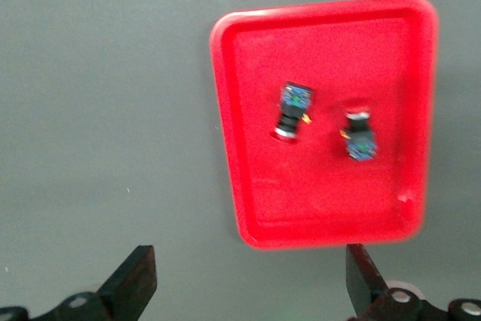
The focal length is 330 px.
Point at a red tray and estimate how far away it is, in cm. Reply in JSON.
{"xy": [363, 53], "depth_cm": 41.2}
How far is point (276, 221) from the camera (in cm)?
50.2
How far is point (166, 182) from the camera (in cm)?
48.1
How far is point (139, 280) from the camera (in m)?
0.133
